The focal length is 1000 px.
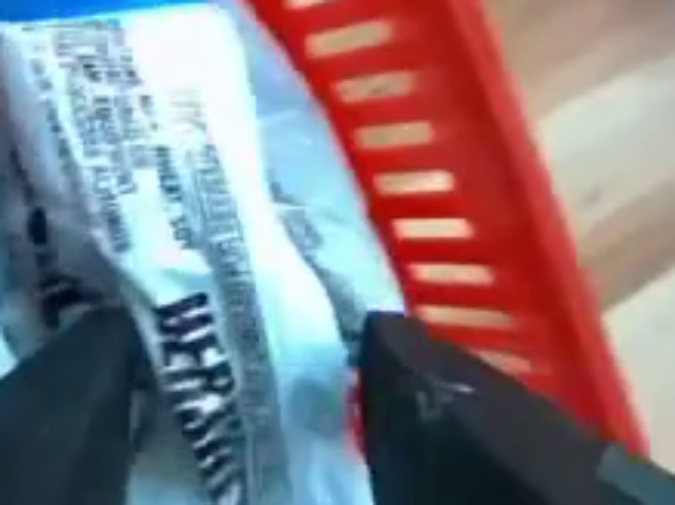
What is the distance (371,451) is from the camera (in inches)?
4.06

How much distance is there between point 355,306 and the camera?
5.12 inches

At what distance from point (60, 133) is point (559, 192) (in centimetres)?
13.0

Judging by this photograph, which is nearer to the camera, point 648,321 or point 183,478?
point 183,478

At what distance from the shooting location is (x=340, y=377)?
12.7 centimetres

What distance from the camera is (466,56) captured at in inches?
4.75

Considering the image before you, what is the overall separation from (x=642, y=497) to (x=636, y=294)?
0.163m

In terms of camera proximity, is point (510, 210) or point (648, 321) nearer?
point (510, 210)

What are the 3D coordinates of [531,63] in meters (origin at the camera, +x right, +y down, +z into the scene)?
(0.038, -0.038, 0.206)

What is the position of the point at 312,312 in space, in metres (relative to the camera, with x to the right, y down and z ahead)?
(-0.003, 0.007, 0.122)

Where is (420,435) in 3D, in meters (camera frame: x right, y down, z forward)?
(0.007, 0.016, 0.090)

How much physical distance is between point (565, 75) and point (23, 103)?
0.136 meters

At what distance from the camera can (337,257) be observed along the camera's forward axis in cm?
12.8

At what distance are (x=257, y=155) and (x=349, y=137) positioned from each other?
2.2 centimetres

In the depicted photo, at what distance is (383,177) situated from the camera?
0.134 m

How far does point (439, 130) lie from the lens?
0.128 meters

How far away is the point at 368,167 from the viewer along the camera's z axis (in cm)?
13.4

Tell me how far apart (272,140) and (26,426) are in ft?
0.190

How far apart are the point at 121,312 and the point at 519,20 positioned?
0.128 metres

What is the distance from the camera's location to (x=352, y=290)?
13.0 centimetres
